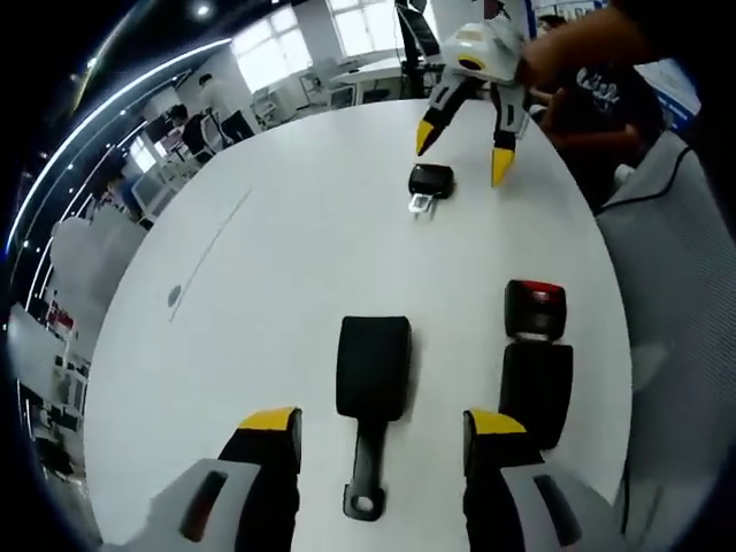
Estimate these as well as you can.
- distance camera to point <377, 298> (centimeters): 22.3
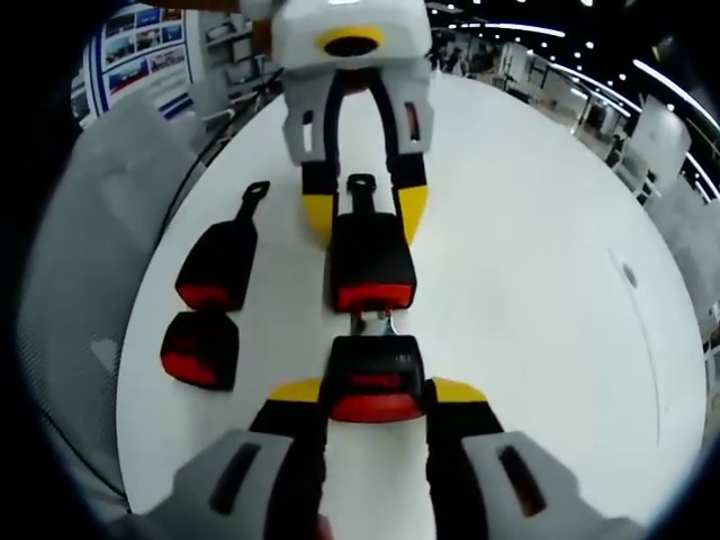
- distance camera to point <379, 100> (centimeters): 12.0
